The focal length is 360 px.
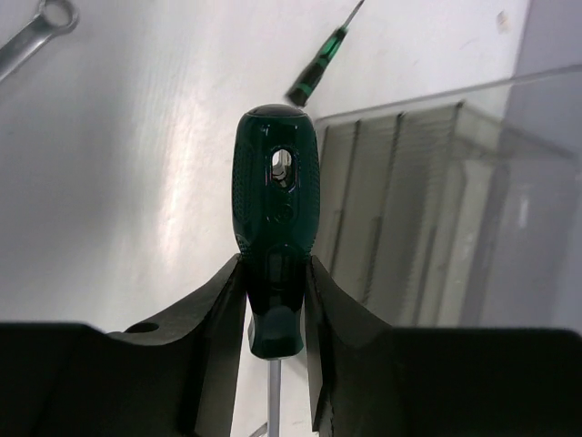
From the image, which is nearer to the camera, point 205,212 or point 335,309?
point 335,309

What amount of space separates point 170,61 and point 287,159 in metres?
0.225

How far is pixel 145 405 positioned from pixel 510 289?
54.4 centimetres

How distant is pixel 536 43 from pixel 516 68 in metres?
0.039

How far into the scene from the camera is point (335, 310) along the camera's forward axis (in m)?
0.088

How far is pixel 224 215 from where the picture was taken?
0.328 metres

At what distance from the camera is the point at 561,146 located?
0.464 meters

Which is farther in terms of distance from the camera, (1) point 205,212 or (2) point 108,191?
(1) point 205,212

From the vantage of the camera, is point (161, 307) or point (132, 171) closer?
point (132, 171)

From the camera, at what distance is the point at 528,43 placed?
1.728ft

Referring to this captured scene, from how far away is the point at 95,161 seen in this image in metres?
0.270

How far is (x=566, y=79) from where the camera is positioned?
47.4 centimetres

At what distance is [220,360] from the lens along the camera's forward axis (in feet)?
0.284

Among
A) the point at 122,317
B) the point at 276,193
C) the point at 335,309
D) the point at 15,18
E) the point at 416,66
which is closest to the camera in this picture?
the point at 335,309

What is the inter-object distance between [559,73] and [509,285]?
298 mm

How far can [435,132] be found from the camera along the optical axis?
27.2cm

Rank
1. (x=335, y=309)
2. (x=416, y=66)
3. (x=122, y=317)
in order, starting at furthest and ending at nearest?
(x=416, y=66)
(x=122, y=317)
(x=335, y=309)

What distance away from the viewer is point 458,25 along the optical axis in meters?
0.458

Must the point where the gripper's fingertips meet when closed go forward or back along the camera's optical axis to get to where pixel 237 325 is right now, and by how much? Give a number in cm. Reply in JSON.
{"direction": "back", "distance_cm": 3.3}

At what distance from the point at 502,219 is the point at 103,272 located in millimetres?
508

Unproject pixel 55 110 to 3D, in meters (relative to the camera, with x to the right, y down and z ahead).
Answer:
(-0.170, -0.081, 0.253)

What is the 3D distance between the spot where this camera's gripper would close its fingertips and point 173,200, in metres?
0.184

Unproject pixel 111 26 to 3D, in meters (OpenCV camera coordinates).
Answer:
(-0.135, -0.147, 0.264)

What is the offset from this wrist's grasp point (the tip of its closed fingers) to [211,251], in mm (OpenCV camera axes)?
(-67, 9, 177)

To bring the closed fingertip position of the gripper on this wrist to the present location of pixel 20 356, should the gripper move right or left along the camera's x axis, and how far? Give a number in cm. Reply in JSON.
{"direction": "left", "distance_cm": 1.8}

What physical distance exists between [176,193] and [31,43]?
0.141 metres

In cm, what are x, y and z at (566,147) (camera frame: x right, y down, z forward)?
(35.9, -9.9, 45.9)
